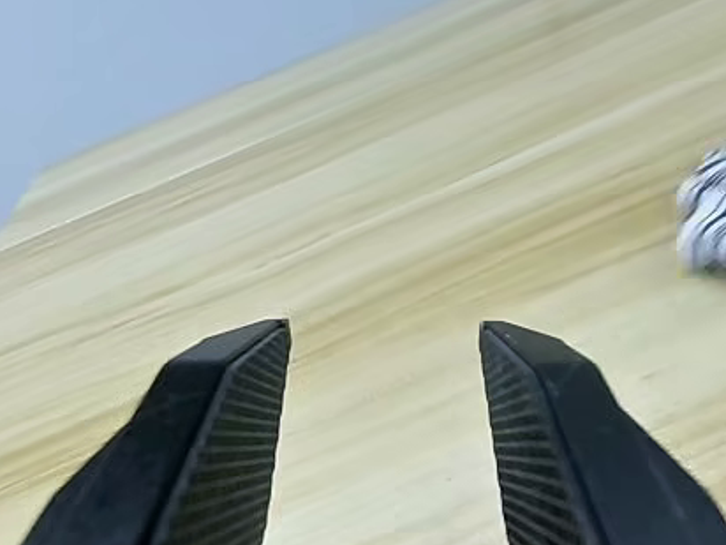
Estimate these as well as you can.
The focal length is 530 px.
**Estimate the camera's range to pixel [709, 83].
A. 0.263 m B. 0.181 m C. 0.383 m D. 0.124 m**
C

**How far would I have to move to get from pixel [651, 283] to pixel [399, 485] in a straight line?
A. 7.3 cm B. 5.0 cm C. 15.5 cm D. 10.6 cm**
C

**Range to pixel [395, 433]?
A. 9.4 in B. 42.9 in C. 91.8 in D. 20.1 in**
A

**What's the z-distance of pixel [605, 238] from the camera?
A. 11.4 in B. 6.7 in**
A

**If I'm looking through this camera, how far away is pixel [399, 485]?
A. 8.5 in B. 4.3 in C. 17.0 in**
A

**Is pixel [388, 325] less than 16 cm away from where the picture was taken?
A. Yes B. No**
B

